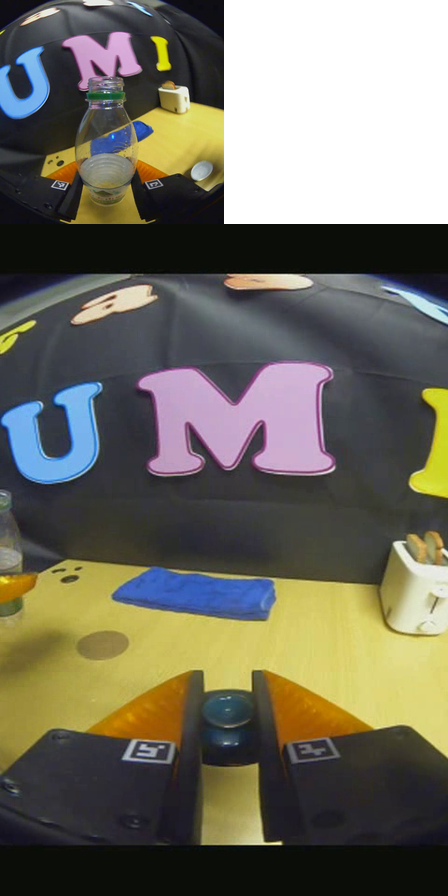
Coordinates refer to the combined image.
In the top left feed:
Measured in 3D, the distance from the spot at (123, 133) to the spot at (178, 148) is 15.8 inches.
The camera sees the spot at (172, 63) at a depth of 22.3 inches.
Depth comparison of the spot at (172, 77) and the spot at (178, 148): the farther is the spot at (172, 77).
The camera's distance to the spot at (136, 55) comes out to 18.2 inches.
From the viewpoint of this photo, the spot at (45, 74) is 13.0 inches away.
